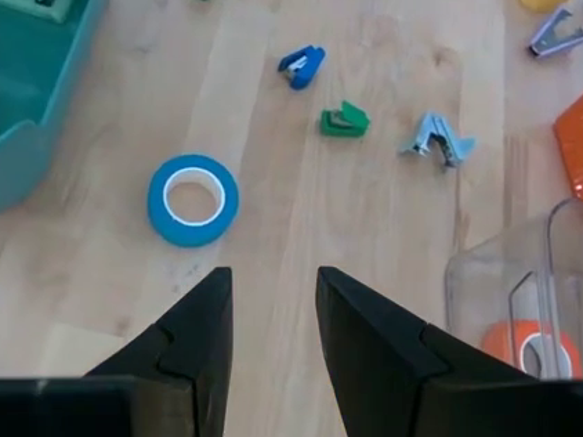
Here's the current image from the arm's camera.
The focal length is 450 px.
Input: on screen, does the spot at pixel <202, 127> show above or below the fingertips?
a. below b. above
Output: b
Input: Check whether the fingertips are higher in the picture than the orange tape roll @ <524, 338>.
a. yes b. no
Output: a
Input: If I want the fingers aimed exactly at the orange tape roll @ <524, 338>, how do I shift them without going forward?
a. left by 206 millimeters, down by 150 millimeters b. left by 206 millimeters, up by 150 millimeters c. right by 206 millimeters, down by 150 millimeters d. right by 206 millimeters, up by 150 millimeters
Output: c
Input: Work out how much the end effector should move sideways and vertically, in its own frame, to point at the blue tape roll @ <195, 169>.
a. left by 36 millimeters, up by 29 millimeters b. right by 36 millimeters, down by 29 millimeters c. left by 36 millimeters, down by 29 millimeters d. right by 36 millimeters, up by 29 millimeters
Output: c
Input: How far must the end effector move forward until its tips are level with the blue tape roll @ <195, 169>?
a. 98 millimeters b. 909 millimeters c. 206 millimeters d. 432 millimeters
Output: c
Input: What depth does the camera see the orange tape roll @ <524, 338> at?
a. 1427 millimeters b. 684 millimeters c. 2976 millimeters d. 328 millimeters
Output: d
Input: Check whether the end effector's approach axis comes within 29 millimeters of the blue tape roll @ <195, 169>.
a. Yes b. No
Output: b
